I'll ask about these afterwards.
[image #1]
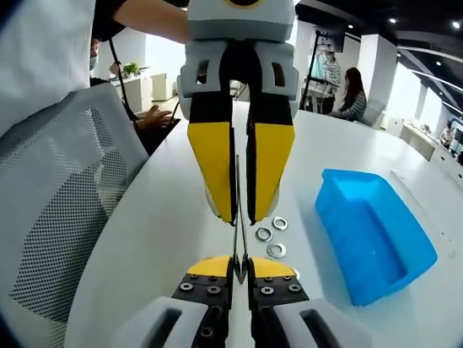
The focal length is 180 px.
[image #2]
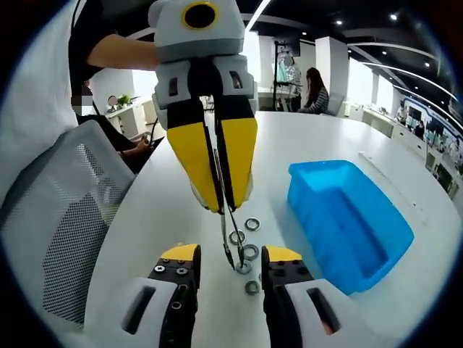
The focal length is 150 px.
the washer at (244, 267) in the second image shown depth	5.2 inches
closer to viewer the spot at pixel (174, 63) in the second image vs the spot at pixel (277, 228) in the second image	the spot at pixel (174, 63) in the second image
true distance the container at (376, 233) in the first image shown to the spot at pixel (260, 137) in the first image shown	9.0 inches
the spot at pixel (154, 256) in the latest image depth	5.4 inches
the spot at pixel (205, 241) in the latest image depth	6.2 inches
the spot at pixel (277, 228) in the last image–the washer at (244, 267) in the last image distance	2.5 inches
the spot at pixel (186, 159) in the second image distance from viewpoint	2.9 inches
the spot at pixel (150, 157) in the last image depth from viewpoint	13.1 inches
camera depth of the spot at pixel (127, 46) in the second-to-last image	113.9 inches
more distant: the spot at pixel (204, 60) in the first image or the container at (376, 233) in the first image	the container at (376, 233) in the first image
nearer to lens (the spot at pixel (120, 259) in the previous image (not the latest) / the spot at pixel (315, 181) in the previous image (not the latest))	the spot at pixel (120, 259) in the previous image (not the latest)
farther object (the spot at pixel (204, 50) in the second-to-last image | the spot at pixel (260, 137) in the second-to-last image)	the spot at pixel (204, 50) in the second-to-last image
